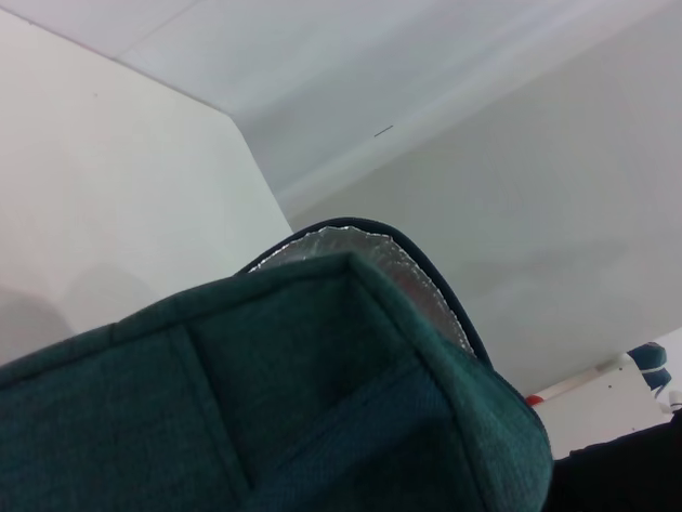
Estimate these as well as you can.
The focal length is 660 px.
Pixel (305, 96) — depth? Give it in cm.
79.3
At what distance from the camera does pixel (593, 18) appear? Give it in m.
1.019
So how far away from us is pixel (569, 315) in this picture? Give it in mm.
1291
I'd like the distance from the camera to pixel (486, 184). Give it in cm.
124.7
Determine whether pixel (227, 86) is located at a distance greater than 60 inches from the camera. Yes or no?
no
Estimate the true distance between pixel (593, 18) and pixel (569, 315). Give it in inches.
21.7
